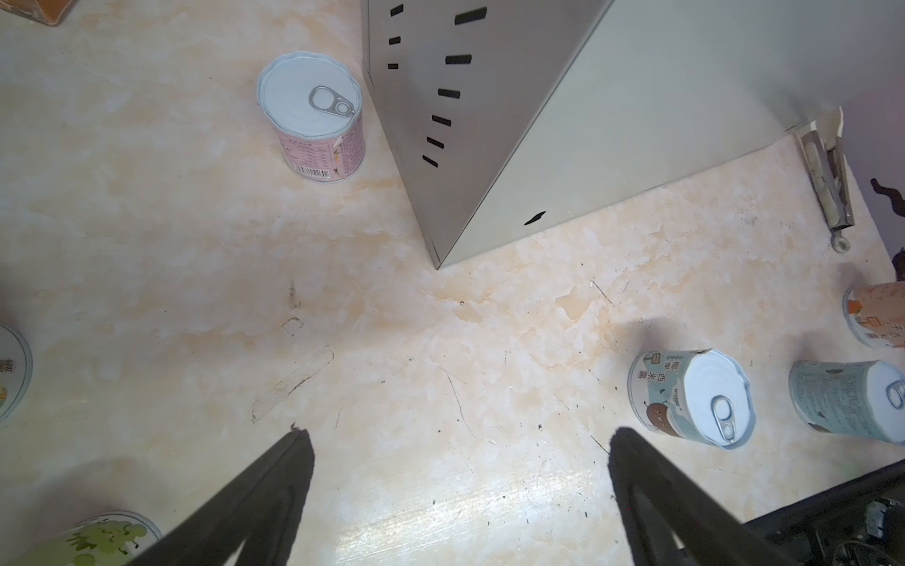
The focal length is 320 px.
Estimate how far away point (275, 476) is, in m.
0.08
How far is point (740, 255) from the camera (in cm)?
39.9
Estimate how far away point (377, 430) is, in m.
0.25
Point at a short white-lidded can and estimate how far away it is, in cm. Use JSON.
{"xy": [309, 91], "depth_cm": 24.4}
